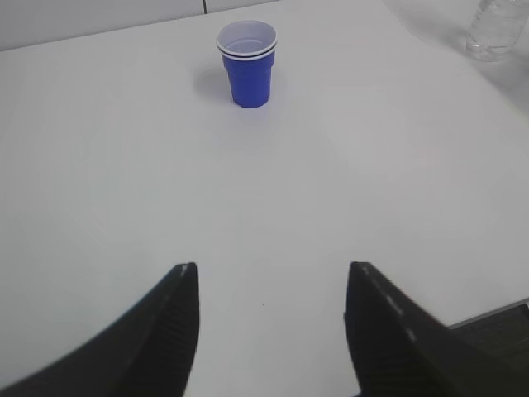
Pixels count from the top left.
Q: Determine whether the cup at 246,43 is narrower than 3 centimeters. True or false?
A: false
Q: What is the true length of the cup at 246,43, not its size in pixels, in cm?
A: 10.4 centimeters or so.
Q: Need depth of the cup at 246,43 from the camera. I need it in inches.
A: Somewhere near 20.1 inches.
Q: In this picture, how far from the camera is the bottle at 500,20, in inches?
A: Around 21.0 inches.
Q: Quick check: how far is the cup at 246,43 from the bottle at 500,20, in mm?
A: Around 332 millimeters.
